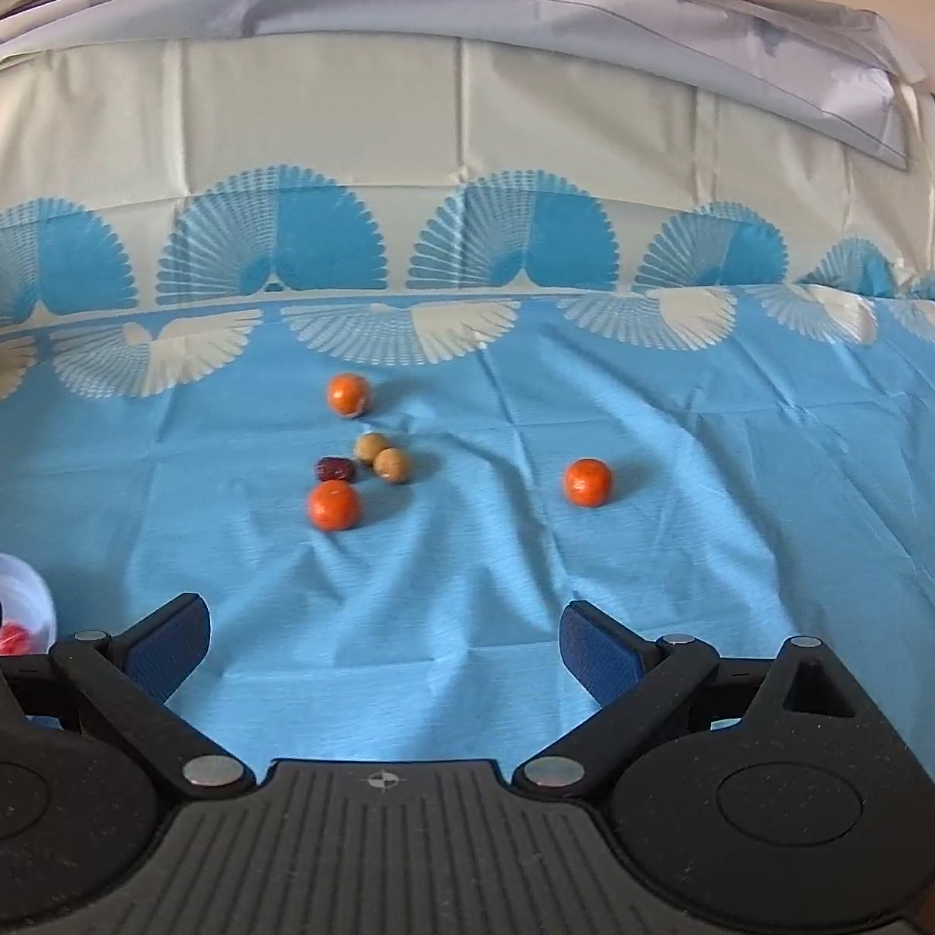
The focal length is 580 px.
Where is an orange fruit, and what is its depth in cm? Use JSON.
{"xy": [585, 481], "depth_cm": 40.7}
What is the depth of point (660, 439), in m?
0.46
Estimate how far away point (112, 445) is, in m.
0.51
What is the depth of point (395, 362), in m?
0.57
